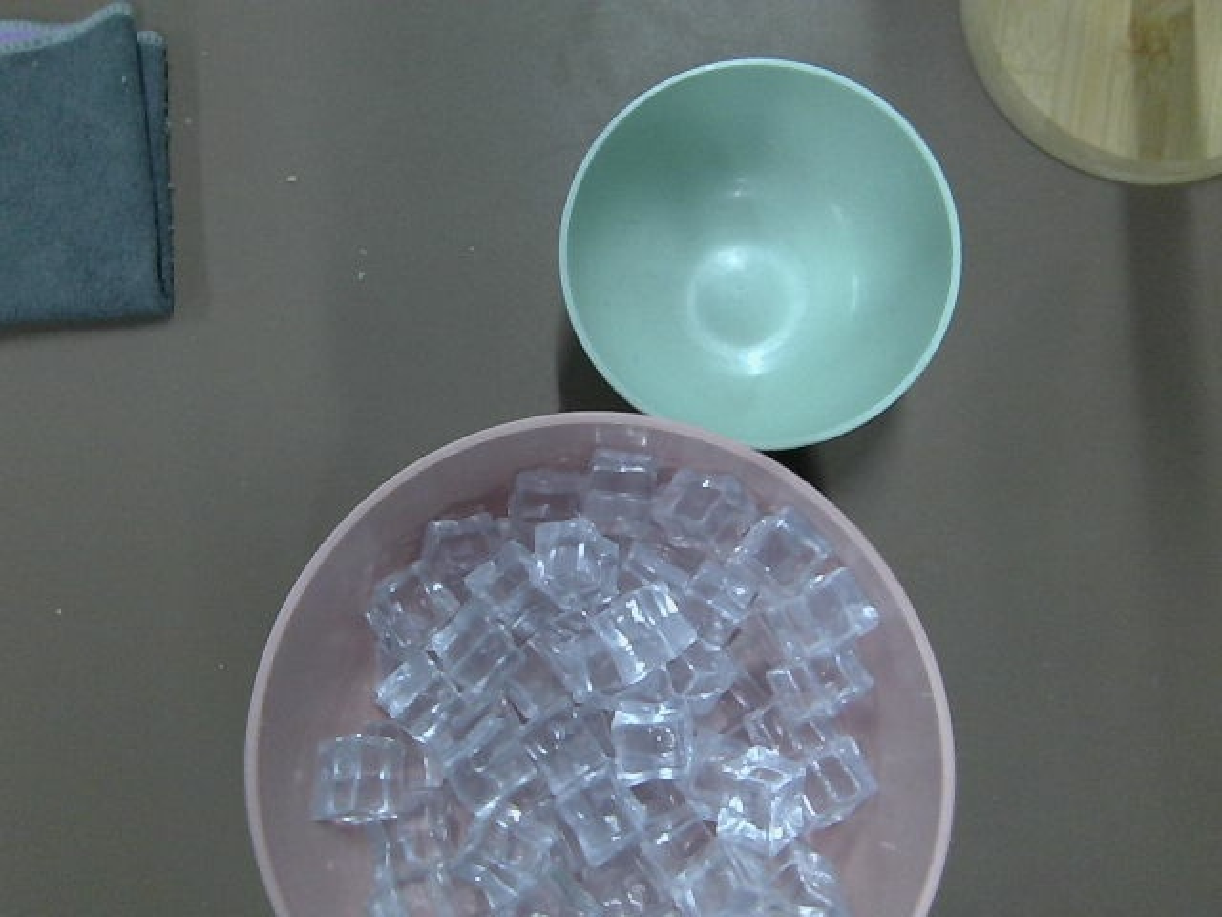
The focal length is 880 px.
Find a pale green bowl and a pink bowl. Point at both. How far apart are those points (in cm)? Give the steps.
Pale green bowl: at (760, 256), depth ≈ 35.1 cm
Pink bowl: at (312, 696), depth ≈ 27.5 cm
Difference in the image plane ≈ 21.7 cm
Depth difference = 35.1 − 27.5 = 7.6 cm
Total distance = √(difference in the image plane² + depth difference²) = √(21.7² + 7.6²) = 23.0 cm
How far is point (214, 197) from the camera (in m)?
0.361
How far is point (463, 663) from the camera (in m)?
0.289
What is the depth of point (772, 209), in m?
0.349
